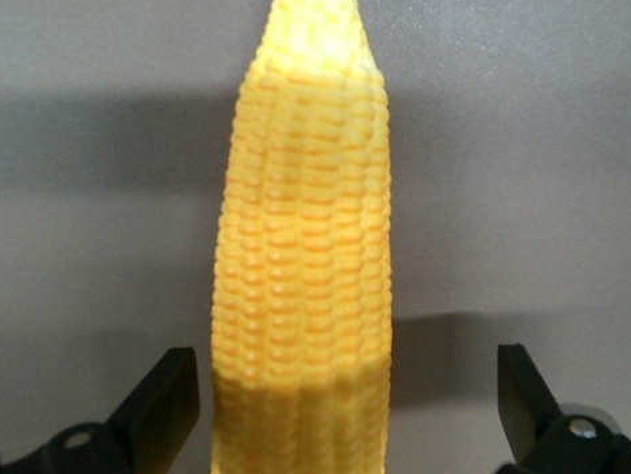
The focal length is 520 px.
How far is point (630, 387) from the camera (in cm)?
17.5
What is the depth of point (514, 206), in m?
0.162
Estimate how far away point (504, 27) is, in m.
0.152
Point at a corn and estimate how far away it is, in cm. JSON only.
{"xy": [304, 277], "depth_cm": 12.3}
